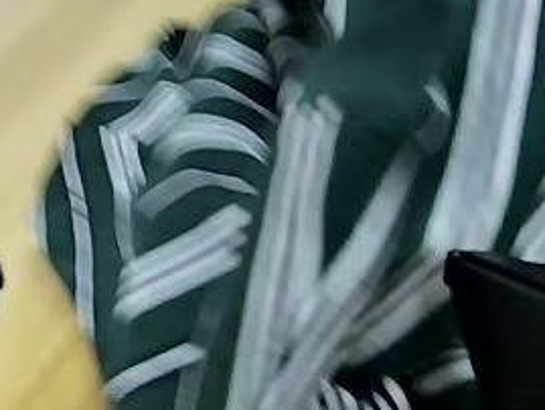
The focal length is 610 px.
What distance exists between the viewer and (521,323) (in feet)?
0.27

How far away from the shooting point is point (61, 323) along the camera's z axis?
0.19 meters

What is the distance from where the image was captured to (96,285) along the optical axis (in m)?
0.19

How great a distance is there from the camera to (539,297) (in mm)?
78

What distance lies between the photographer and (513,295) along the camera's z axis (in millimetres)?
84

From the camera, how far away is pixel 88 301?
0.19 meters

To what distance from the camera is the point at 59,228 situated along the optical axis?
0.22 meters

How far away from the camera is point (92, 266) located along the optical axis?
201 millimetres
